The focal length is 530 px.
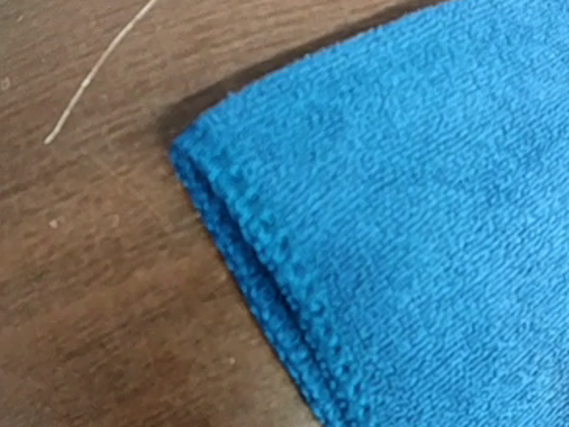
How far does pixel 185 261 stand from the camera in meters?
0.089

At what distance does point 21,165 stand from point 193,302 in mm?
40

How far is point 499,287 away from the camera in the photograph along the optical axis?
0.095m

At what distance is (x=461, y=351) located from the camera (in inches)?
3.65

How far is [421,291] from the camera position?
0.303ft

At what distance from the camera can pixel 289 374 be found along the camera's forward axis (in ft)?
0.297

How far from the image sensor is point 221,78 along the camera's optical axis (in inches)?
3.68

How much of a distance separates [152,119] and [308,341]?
0.048 m

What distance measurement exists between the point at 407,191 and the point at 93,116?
58mm

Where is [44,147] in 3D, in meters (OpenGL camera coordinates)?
(-0.042, 0.012, -0.087)

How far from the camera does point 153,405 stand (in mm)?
86

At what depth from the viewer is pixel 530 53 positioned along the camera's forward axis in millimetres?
103

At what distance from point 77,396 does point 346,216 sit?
5.7 cm

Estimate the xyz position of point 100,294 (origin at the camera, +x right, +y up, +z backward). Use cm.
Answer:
(-3.2, -1.3, -8.6)

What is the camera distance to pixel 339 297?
0.089 m

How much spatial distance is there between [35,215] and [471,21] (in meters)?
0.092

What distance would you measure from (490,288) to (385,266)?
0.074 ft

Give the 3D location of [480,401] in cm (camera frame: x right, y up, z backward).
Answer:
(3.8, -3.6, -9.2)
